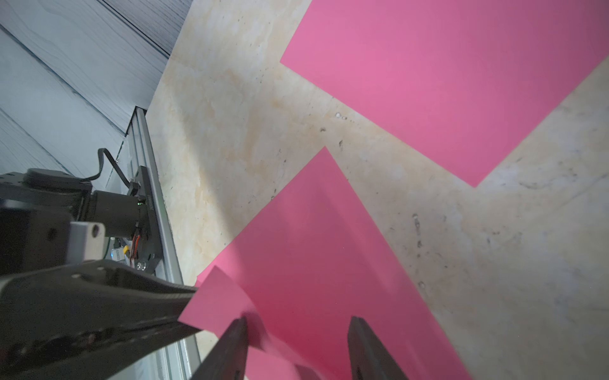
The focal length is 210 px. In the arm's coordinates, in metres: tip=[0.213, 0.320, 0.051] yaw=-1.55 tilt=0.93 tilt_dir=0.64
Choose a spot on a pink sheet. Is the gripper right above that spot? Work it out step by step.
Pink sheet: at (314, 267)
Where the gripper would land: (343, 307)
Gap right in the image ≈ -0.021 m
Gap up in the image ≈ 0.020 m
Image right, in the arm's axes = (cos(yaw), sin(yaw)) = (cos(-1.55), sin(-1.55)) = (0.021, -1.000)
Image up, in the arm's axes = (-sin(yaw), cos(yaw)) = (1.000, 0.021)
Move = gap right · image right + gap up · image up = -0.021 · (0.021, -1.000) + 0.020 · (1.000, 0.021) = (0.020, 0.021) m
Target = tip + move = (0.213, 0.320) + (0.020, 0.021) = (0.233, 0.341) m
Distance to move = √(0.020² + 0.021²) = 0.029 m
Lined up (within 0.02 m)? 0.029 ≥ 0.02, so no
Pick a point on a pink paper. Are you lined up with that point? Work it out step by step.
Pink paper: at (457, 73)
Where the gripper would land: (343, 307)
Gap right in the image ≈ 0.070 m
Gap up in the image ≈ 0.111 m
Image right, in the arm's axes = (cos(yaw), sin(yaw)) = (cos(-1.55), sin(-1.55)) = (0.021, -1.000)
Image up, in the arm's axes = (-sin(yaw), cos(yaw)) = (1.000, 0.021)
Move = gap right · image right + gap up · image up = 0.070 · (0.021, -1.000) + 0.111 · (1.000, 0.021) = (0.112, -0.068) m
Target = tip + move = (0.213, 0.320) + (0.112, -0.068) = (0.325, 0.252) m
Distance to move = √(0.112² + (-0.068)²) = 0.131 m
Lined up (within 0.02 m)? 0.131 ≥ 0.02, so no
